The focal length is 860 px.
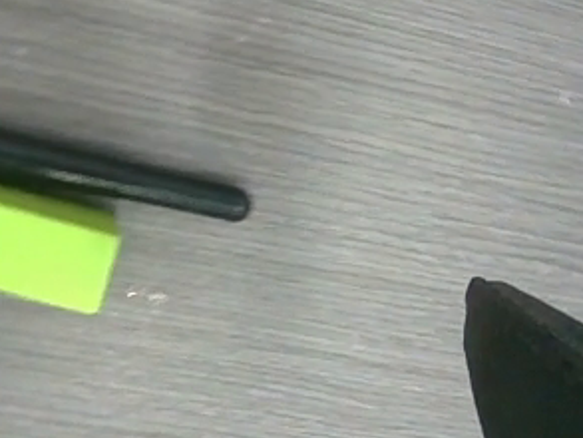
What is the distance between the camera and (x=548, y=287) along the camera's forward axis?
300 mm

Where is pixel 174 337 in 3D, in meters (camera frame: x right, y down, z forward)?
(-0.038, 0.038, 0.274)

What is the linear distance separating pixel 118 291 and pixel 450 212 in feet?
0.362

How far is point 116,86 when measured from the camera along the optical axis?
0.252 m

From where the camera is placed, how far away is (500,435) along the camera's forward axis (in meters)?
0.136

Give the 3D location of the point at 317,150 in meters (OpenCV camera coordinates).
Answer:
(0.008, -0.021, 0.270)

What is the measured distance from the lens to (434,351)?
0.296m

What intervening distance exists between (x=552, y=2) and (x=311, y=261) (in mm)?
111

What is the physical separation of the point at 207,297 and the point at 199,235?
21mm

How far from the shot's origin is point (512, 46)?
277 mm

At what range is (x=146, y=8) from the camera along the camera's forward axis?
0.248 metres

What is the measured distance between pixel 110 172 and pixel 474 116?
0.117 m

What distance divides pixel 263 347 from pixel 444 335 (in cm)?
6.2

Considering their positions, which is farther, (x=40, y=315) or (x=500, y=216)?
(x=500, y=216)

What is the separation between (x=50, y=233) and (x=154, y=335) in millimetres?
57

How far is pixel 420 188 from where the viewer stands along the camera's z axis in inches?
11.06

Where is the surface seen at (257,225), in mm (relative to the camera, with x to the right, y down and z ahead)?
(-11, 2, 272)

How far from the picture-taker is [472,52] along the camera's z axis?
0.899 ft

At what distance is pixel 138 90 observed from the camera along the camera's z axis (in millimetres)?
253
